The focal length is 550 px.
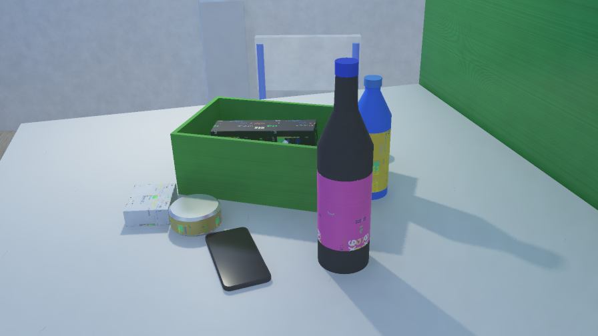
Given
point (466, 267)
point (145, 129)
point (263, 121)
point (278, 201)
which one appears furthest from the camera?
point (145, 129)

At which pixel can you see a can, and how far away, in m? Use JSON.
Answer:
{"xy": [195, 215], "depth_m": 0.880}

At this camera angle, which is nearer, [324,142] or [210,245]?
[324,142]

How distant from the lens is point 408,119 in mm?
1317

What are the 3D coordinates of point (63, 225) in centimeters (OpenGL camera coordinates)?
(-39.4, -9.6, -92.6)

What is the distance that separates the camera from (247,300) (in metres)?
0.75

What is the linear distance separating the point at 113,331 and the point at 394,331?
35.2 cm

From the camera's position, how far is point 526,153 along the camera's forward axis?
1121 millimetres

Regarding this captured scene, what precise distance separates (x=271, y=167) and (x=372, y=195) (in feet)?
0.62

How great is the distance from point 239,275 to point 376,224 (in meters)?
0.25

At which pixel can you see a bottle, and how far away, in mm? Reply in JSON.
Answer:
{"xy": [344, 179], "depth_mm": 725}

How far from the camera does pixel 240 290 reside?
76.6 centimetres

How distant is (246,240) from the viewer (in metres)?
0.86

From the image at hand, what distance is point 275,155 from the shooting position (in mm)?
921

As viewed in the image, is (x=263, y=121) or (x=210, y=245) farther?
(x=263, y=121)

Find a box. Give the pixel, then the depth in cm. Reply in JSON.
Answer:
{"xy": [269, 131], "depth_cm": 98.7}

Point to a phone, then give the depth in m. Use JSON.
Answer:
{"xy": [237, 259], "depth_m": 0.818}

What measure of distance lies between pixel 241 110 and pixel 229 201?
0.729ft

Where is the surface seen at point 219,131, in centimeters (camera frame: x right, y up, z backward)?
(-14.3, 6.6, -100.2)

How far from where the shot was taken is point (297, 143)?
99.1 cm

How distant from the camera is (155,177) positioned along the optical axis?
3.528 ft
